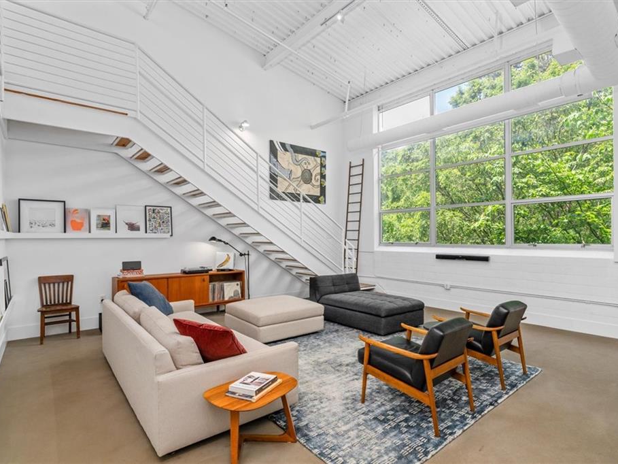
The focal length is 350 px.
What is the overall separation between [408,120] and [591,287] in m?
4.83

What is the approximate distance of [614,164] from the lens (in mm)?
4875

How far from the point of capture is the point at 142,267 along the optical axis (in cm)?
617

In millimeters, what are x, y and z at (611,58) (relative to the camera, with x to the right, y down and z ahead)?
(3100, -1777, 3517)

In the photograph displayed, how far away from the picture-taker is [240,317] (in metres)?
5.05

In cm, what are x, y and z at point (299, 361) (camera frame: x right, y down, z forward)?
(-10, 149, 408)

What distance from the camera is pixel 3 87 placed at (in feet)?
13.4

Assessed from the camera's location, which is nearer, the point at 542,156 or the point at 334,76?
the point at 542,156

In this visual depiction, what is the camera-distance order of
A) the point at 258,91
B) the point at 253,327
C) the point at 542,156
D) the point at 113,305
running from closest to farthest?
1. the point at 113,305
2. the point at 253,327
3. the point at 542,156
4. the point at 258,91

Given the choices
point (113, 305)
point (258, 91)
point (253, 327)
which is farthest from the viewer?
point (258, 91)

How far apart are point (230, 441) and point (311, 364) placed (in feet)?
4.99

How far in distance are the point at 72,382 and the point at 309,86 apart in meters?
7.27

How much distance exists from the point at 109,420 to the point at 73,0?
600 cm

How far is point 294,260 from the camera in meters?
7.10

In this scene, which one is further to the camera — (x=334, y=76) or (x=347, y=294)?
(x=334, y=76)

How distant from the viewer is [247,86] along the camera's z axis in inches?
290

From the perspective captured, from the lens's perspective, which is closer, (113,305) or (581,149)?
(113,305)

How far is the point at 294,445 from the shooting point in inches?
96.5

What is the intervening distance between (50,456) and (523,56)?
7.88 meters

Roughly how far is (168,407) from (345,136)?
784 cm

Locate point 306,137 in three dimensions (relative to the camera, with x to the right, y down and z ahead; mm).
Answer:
(-37, -2207, 8312)

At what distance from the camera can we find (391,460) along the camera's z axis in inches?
88.6

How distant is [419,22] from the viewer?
20.1ft
